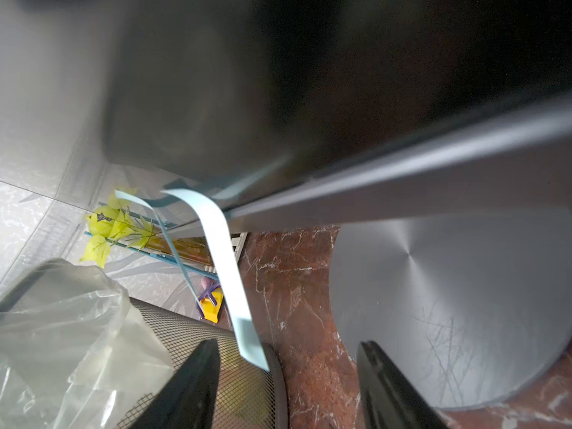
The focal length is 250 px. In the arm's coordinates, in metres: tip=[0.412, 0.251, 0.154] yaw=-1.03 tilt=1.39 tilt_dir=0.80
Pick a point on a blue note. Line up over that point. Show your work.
Blue note: pixel (225, 275)
Going straight down, the gripper lands at: (474, 399)
Gap right in the picture ≈ 0.001 m
Gap up in the picture ≈ 0.018 m
Picture right, in the arm's axes = (cos(yaw), sin(yaw)) = (cos(-1.03), sin(-1.03)) = (0.515, -0.857)
Picture up, in the arm's axes = (-sin(yaw), cos(yaw)) = (0.857, 0.515)
Move = gap right * picture right + gap up * picture up = 0.001 * (0.515, -0.857) + 0.018 * (0.857, 0.515) = (0.016, 0.008) m
Goal = tip + move = (0.412, 0.251) + (0.016, 0.008) = (0.428, 0.259) m
Distance to move = sqrt(0.016^2 + 0.008^2) = 0.018 m
Lined up before moving (within 0.02 m)? 0.018 < 0.02, so yes
